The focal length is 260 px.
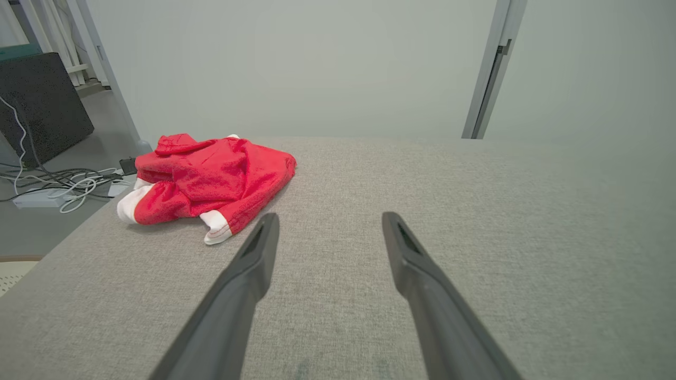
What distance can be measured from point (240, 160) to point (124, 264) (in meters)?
0.140

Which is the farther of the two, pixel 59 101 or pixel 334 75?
pixel 59 101

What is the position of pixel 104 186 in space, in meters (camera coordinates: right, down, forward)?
(-0.924, -0.064, 0.989)

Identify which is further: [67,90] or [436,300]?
[67,90]

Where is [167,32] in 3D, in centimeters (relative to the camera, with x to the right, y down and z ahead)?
(-41.3, -41.5, 60.4)

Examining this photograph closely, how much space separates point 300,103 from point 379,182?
1.583ft

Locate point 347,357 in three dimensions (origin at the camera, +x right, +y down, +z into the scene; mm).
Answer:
(7, 97, 159)

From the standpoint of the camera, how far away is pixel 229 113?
2.363ft

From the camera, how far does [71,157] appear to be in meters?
1.235

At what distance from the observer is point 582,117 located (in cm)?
66.2

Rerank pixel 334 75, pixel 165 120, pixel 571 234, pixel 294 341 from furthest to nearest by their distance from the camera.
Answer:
pixel 165 120 > pixel 334 75 > pixel 571 234 > pixel 294 341

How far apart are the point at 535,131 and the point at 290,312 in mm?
831

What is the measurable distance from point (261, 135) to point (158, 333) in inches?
25.81

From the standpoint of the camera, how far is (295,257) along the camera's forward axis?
21.7 centimetres

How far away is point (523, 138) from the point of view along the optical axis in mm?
716

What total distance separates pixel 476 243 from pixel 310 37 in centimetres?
60.2

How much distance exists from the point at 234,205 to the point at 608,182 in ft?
1.465

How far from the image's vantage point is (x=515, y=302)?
182 mm

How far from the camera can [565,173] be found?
32.4 centimetres

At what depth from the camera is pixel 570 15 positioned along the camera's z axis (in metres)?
0.543

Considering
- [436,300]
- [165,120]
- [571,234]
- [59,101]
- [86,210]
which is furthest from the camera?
[59,101]

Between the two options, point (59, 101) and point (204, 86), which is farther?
point (59, 101)

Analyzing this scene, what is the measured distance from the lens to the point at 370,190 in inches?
11.52
